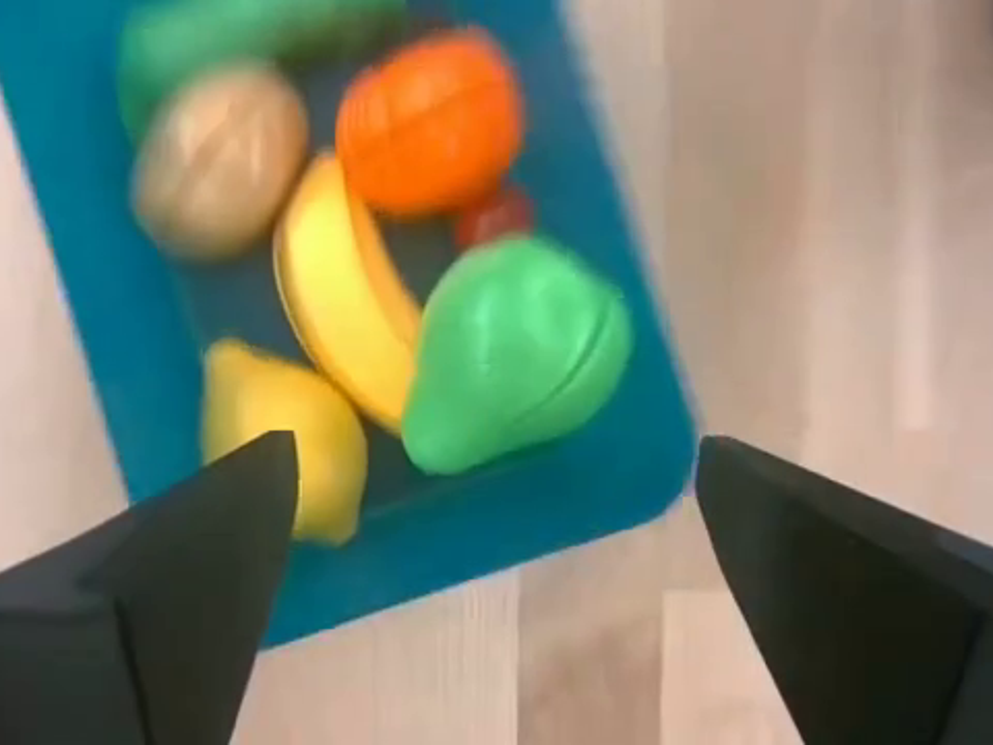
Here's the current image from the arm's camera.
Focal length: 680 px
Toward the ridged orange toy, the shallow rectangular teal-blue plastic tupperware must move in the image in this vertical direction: up.
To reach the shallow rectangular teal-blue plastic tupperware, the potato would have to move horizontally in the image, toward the right.
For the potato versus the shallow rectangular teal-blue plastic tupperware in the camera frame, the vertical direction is up.
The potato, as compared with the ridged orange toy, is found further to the left in the image.
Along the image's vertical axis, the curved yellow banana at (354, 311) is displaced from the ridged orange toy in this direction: down.
